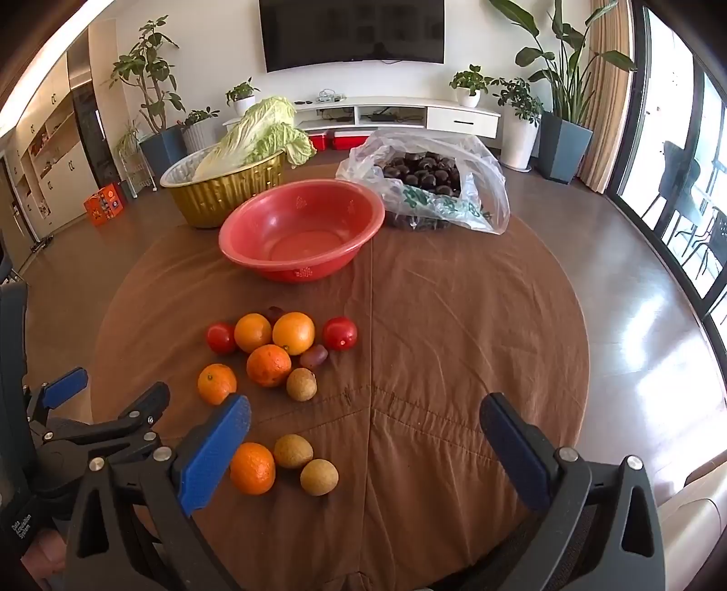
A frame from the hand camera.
<question>For this image, determine the depth of the point at 333,295. A rough figure will do.</question>
<answer>approx. 295 millimetres</answer>
<question>How far back from the lens is the point at 166,213? A rough figure will do.</question>
<answer>approx. 1552 millimetres</answer>
<question>Calculate the distance from the point at 342,384 to the point at 490,298. A rough figure will do.</question>
<answer>approx. 184 millimetres</answer>
<question>Work out how far the point at 166,213 is from the point at 543,250. A rough figure will do.</question>
<answer>approx. 2182 millimetres</answer>
